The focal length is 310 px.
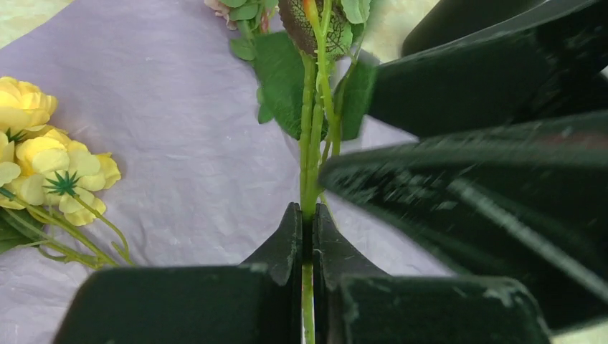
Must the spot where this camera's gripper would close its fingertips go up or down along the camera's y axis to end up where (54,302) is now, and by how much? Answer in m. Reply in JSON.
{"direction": "down", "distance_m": 0.070}

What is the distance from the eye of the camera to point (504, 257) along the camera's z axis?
0.269 ft

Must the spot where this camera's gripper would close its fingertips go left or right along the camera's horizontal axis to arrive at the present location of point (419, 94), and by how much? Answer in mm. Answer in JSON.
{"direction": "right", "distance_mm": 43}

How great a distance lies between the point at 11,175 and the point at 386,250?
29.9 centimetres

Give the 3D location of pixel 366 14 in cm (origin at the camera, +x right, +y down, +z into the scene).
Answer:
(1.9, -5.2, 10.1)

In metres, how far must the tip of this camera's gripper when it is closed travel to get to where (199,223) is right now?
0.15

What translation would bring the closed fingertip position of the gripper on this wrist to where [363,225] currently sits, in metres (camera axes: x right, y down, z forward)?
(0.055, 0.035, 0.165)

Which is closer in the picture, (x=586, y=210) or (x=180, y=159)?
(x=586, y=210)

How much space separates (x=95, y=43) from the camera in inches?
11.45

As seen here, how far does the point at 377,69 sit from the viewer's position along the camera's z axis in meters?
0.12

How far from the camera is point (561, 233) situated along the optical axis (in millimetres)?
74

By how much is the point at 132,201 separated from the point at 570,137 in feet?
0.90

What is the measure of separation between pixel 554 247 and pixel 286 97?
0.09 m

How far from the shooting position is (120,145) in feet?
0.86

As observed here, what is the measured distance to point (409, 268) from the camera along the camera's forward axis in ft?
1.02

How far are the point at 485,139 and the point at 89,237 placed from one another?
0.27m

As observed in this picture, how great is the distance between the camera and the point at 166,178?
26.6 cm

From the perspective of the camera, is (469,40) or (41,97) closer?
(469,40)

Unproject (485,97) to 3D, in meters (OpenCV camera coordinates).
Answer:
(0.067, -0.028, 0.117)

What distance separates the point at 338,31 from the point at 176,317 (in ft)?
0.32

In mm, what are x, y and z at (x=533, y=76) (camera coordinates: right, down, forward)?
(80, -34, 108)

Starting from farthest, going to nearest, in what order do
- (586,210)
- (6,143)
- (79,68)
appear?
(79,68), (6,143), (586,210)

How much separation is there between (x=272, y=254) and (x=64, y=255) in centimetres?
21.7

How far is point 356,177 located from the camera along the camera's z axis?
83 millimetres

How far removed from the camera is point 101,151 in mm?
254

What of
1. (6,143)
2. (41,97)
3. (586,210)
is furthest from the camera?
(41,97)

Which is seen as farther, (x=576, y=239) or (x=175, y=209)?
(x=175, y=209)
